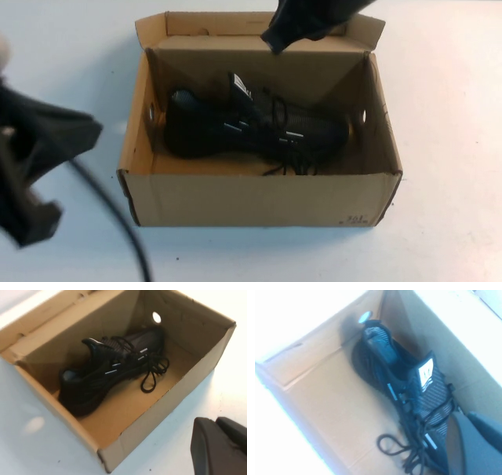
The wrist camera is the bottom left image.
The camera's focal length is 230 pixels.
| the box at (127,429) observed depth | 30.4 cm. |
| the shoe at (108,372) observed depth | 42.6 cm. |
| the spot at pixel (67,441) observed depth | 43.6 cm. |
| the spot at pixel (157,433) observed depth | 43.1 cm. |
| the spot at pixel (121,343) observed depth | 45.8 cm. |
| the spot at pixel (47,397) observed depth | 34.3 cm. |
